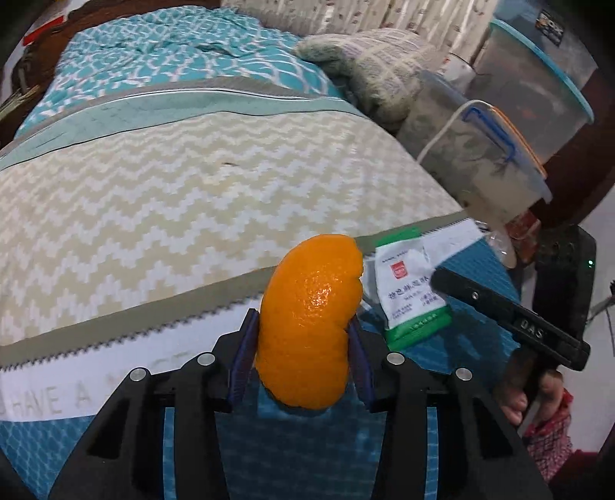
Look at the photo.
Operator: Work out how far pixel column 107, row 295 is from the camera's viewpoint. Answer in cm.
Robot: 12.1 cm
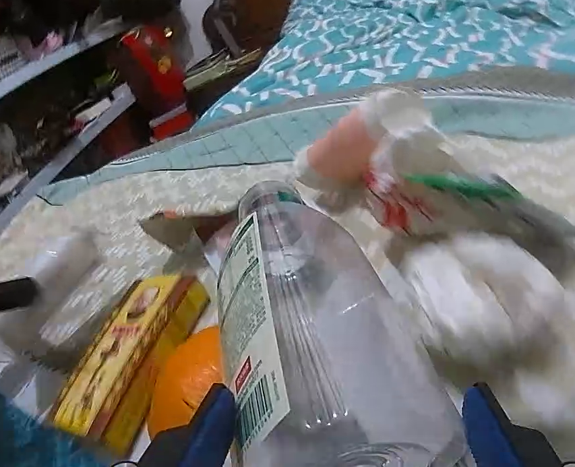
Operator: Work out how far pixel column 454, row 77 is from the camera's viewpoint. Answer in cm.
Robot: 41.6 cm
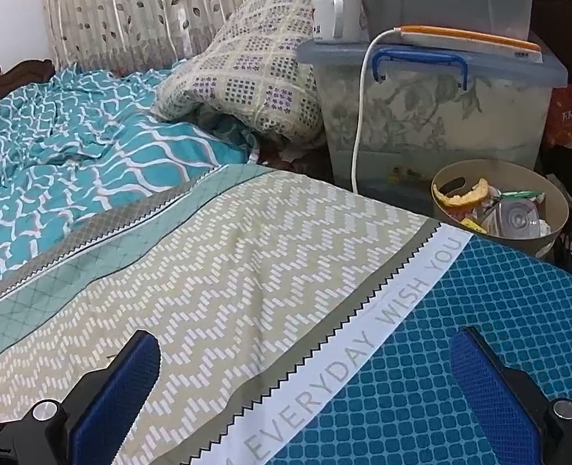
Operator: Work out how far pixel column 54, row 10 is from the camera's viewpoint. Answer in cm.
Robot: 160.9 cm
